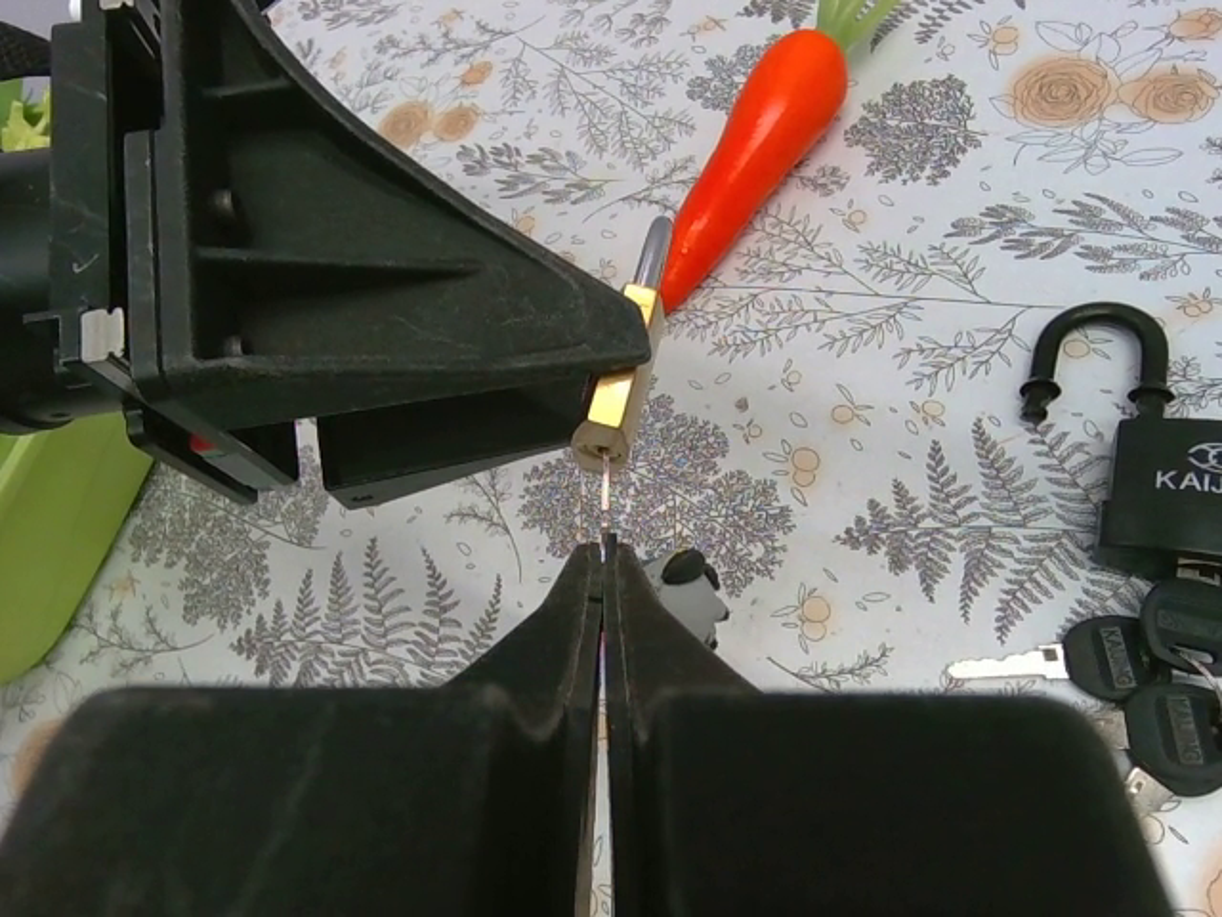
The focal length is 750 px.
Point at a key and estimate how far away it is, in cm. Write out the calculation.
Pixel: (1180, 610)
Opposite edges: (1180, 579), (1180, 669)
Span in pixels = 669 - 579 = 90 px
Physical span ~ 2.7 cm
Depth = focal length * physical span / span in pixels = 750 * 2.7 / 90 = 22.5 cm
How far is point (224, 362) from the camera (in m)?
0.117
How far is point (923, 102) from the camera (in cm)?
34.4
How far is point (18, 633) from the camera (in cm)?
37.1
